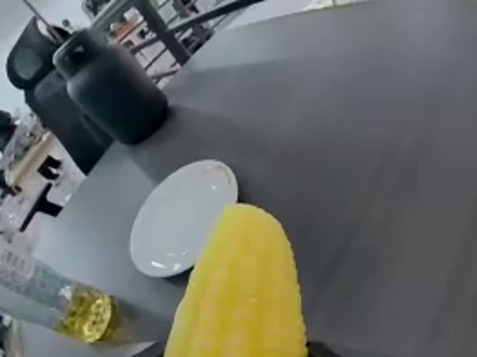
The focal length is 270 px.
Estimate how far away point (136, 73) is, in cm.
40.7
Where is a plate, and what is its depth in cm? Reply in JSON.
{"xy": [184, 216], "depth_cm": 28.2}
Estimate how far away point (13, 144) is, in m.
1.515
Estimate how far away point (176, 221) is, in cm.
28.3
